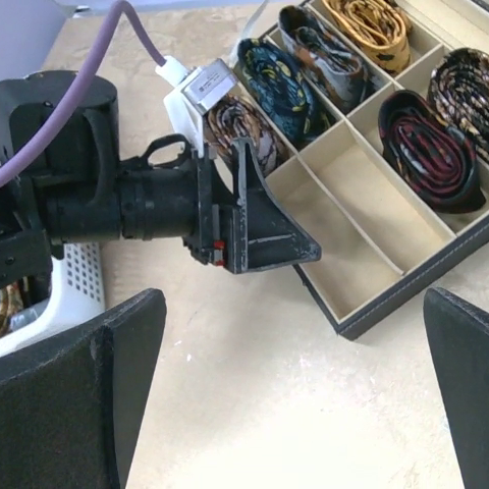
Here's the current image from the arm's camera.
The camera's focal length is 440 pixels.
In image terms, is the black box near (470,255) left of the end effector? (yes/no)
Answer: No
